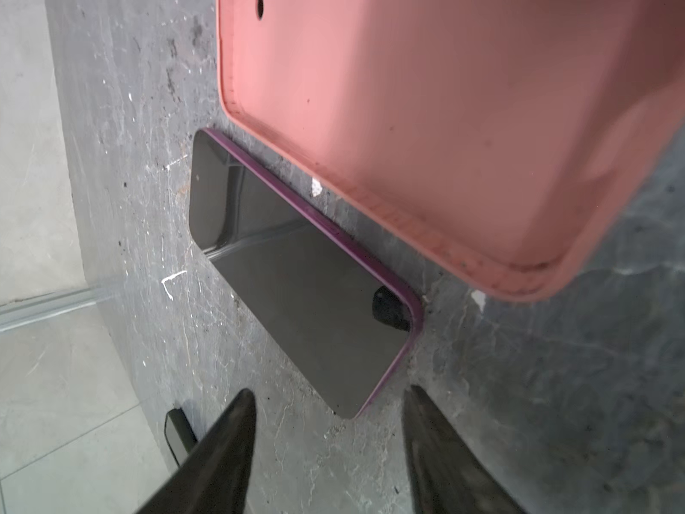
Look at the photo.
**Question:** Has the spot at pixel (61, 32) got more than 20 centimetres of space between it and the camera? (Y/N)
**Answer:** Y.

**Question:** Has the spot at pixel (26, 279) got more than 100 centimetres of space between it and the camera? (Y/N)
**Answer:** N.

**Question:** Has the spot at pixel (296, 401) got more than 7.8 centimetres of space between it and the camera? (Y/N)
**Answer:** Y.

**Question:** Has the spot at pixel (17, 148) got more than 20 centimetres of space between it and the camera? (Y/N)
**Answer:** Y.

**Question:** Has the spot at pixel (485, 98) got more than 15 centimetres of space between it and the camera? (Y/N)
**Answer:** N.

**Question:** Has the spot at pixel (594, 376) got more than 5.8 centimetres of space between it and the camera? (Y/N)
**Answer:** Y.

